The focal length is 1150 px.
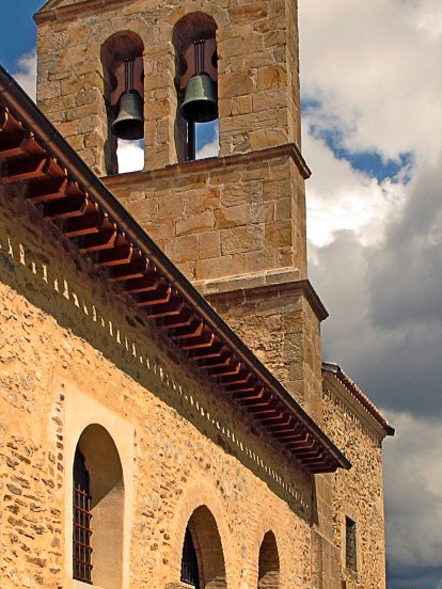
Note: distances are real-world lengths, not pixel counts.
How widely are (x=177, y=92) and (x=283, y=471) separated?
7.20m

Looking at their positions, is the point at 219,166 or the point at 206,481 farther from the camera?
the point at 219,166

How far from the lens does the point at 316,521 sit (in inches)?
773

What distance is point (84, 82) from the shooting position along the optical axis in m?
20.8

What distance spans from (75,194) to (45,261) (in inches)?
26.2

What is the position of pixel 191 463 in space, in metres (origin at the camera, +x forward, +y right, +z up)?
(13.36, -0.34, -1.98)

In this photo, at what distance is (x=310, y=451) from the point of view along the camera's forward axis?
18717 mm

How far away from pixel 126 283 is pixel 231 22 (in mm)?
10155

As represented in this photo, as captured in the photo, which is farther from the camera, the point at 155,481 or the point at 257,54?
the point at 257,54

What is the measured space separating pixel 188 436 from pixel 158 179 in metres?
7.90

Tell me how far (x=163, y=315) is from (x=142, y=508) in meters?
2.19

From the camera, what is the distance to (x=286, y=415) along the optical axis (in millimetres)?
16707

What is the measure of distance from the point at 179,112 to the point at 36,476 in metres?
12.5

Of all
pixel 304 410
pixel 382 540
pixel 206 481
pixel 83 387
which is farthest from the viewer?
pixel 382 540

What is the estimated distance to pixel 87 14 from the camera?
21.4 meters

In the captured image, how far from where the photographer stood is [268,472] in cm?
1704

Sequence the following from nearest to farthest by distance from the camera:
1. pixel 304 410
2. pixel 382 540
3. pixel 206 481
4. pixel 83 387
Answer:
pixel 83 387
pixel 206 481
pixel 304 410
pixel 382 540

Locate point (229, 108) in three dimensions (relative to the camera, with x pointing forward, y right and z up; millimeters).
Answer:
(20493, 138, 3247)

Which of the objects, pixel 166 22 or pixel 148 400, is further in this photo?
pixel 166 22

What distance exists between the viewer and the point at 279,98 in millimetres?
20184

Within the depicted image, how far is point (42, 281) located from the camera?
10.1 meters

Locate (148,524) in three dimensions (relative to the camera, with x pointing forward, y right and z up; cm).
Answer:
(1177, -75, -238)

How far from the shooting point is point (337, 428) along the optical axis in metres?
22.4
